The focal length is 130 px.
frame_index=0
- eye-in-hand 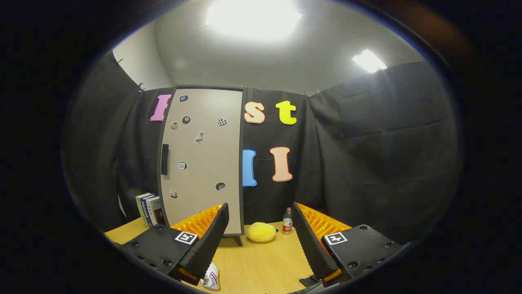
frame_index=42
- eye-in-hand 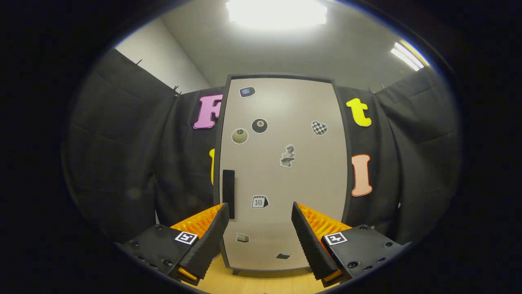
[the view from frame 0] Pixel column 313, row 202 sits 112.0 cm from the camera.
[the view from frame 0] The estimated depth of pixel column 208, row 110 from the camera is 56.0 cm.
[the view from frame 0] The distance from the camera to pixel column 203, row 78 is 208.6 cm.
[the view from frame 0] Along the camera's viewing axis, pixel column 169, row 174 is 46.5 cm out.
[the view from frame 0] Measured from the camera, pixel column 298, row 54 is 153.1 cm away.
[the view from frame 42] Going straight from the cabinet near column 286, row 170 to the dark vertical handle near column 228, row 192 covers 16.2 cm.
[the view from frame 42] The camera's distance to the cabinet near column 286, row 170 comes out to 34.0 cm.
